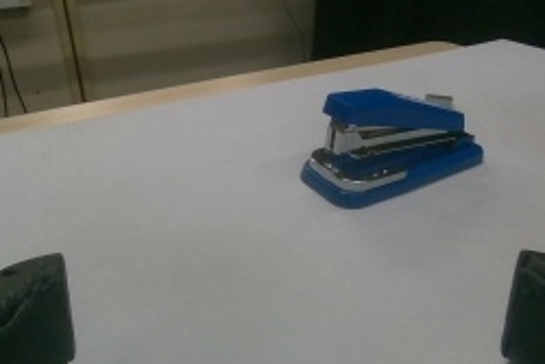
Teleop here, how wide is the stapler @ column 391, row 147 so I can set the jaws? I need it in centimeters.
7cm
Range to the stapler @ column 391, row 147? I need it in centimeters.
31cm
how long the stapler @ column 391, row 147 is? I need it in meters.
0.11m
